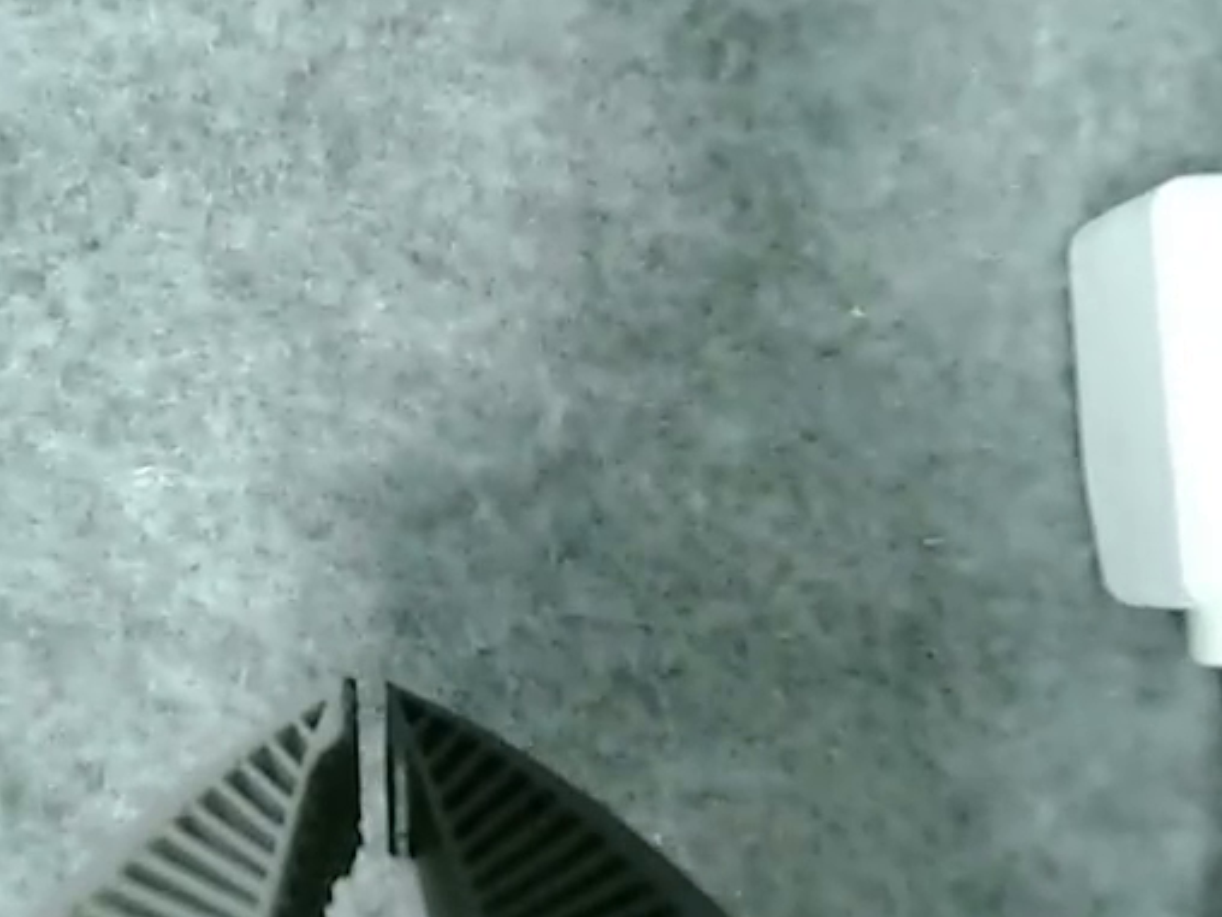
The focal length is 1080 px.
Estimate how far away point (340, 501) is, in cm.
14.4
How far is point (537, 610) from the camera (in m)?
0.143
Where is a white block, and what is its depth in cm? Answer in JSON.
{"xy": [1165, 400], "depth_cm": 12.3}
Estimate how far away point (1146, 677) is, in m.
0.140
